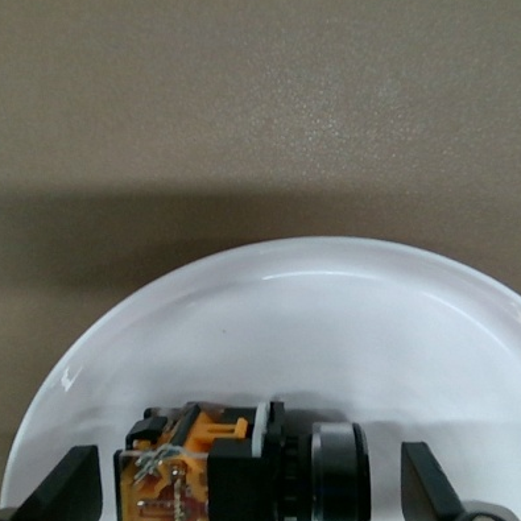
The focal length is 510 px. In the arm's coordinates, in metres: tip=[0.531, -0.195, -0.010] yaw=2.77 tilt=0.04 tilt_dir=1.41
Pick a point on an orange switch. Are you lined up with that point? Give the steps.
Orange switch: pixel (242, 483)
Going straight down, the gripper lands at: (250, 452)
Error right in the image: about -0.001 m
Error up in the image: about 0.007 m, after correcting for the viewing angle (in raw pixels, the point is below the landing spot)
Image right, in the arm's axes = (cos(yaw), sin(yaw)) = (cos(2.77), sin(2.77)) = (-0.932, 0.363)
Image up, in the arm's axes = (-sin(yaw), cos(yaw)) = (-0.363, -0.932)
Move = error right * image right + error up * image up = -0.001 * (-0.932, 0.363) + 0.007 * (-0.363, -0.932) = (-0.002, -0.007) m
New position = tip + move = (0.531, -0.195) + (-0.002, -0.007) = (0.529, -0.202) m
Length of the move = sqrt((-0.002)^2 + (-0.007)^2) = 0.007 m
Lined up (within 0.02 m)? 0.007 < 0.02, so yes
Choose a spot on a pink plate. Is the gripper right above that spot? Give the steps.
Pink plate: pixel (385, 292)
Going straight down, the gripper lands at: (250, 452)
Error right in the image: about 0.040 m
Error up in the image: about 0.053 m
Image right, in the arm's axes = (cos(yaw), sin(yaw)) = (cos(2.77), sin(2.77)) = (-0.932, 0.363)
Image up, in the arm's axes = (-sin(yaw), cos(yaw)) = (-0.363, -0.932)
Move = error right * image right + error up * image up = 0.040 * (-0.932, 0.363) + 0.053 * (-0.363, -0.932) = (-0.057, -0.035) m
New position = tip + move = (0.531, -0.195) + (-0.057, -0.035) = (0.474, -0.230) m
Length of the move = sqrt((-0.057)^2 + (-0.035)^2) = 0.067 m
Lined up (within 0.02 m)? 0.067 >= 0.02, so no
